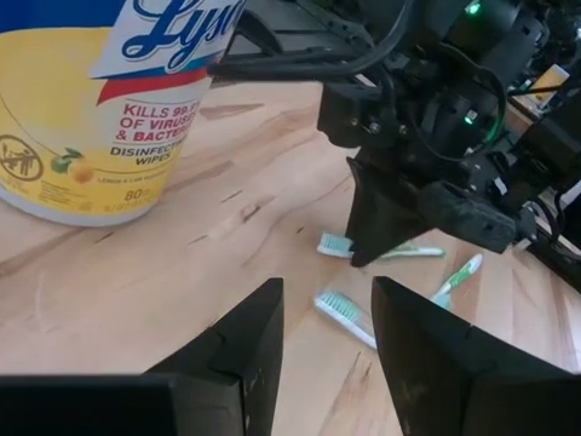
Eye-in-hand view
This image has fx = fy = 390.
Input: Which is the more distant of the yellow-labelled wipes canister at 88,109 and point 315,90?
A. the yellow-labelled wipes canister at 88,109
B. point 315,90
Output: B. point 315,90
